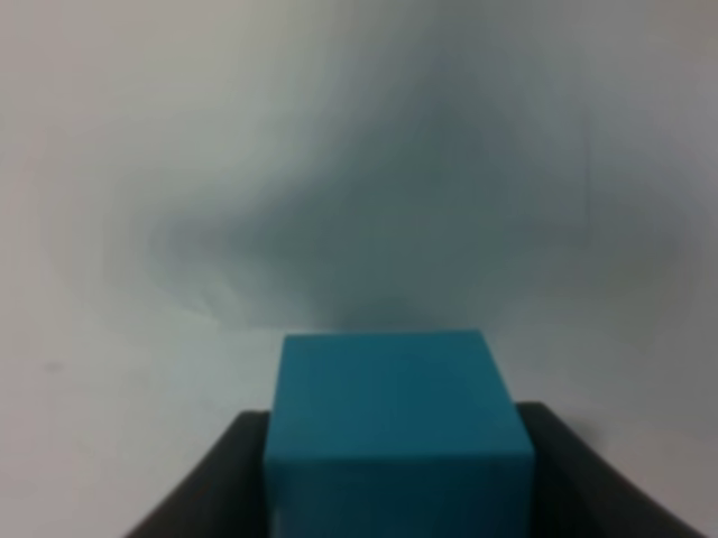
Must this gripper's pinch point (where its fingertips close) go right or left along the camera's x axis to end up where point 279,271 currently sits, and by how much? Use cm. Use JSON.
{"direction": "left", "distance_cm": 2.6}

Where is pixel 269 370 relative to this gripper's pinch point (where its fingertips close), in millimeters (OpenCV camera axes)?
(-29, -3, 72)

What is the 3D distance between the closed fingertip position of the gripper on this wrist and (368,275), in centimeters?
7.2

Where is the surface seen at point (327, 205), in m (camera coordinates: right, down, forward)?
(-0.008, -0.018, 0.182)

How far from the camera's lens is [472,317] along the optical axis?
18.8 centimetres

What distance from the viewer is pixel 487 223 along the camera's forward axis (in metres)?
0.182

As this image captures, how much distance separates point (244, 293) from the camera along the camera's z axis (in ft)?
0.613

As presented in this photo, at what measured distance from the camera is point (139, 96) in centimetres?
17.4

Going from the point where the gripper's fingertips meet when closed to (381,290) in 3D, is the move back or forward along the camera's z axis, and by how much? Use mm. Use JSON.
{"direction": "forward", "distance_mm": 66}

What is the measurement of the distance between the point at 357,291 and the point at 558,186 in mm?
60

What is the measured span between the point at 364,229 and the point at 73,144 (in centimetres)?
7.9

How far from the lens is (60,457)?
0.645ft

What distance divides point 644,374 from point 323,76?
0.119m

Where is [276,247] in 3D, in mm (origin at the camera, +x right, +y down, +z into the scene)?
(-22, -7, 185)

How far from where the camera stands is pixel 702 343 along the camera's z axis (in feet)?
0.602

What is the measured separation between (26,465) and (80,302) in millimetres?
53

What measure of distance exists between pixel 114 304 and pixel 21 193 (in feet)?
0.123

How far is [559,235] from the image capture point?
18.2 cm

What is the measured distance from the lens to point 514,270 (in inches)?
7.27

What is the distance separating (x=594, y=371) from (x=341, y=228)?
8.1cm

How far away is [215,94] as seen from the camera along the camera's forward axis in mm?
174

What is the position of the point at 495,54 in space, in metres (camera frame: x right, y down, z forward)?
(0.034, -0.054, 0.168)
